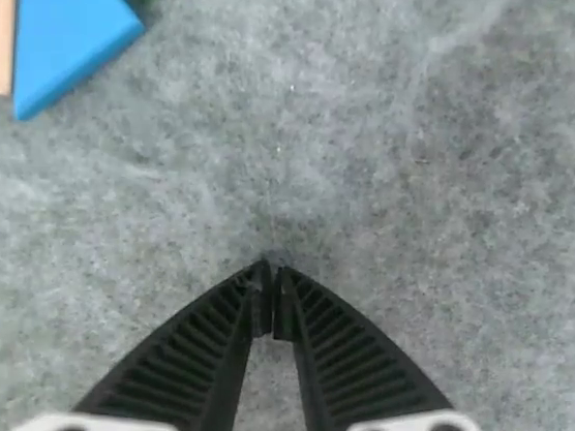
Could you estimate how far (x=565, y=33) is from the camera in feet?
0.373

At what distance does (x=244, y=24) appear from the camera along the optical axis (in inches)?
4.36

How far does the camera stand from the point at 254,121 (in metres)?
0.115

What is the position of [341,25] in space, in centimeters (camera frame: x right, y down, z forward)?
(1.3, -4.6, 11.2)

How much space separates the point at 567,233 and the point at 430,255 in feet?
0.125

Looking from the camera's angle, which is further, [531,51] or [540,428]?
[540,428]

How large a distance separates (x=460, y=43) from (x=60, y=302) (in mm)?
119

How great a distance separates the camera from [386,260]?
0.123 metres

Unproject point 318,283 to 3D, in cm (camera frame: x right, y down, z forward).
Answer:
(0.7, 1.6, 11.2)

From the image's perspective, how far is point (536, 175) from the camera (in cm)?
12.1

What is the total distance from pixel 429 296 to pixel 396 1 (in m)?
0.076

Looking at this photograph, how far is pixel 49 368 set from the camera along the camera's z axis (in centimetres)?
12.4

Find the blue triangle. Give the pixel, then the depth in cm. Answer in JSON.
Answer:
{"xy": [66, 27], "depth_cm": 10.1}

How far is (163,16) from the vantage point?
0.110 metres

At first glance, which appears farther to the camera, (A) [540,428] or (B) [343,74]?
(A) [540,428]

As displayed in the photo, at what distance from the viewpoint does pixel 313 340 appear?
3.84 inches

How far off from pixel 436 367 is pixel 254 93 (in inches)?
3.53
